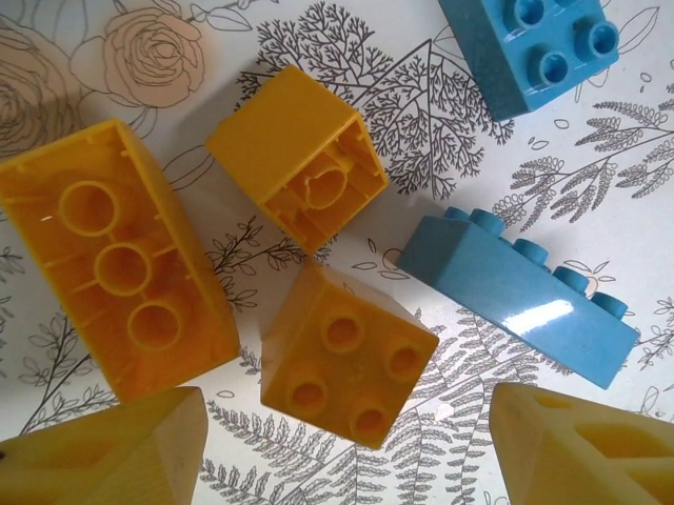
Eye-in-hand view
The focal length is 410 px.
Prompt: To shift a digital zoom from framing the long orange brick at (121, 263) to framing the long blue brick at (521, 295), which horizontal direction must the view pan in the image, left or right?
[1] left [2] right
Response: 2

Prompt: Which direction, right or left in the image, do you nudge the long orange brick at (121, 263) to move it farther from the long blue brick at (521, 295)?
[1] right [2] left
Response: 2

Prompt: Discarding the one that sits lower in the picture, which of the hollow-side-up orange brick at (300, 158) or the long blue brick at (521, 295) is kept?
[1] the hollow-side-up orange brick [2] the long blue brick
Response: 1

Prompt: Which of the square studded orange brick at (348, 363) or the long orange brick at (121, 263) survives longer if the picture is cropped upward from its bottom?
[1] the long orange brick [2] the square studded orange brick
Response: 1

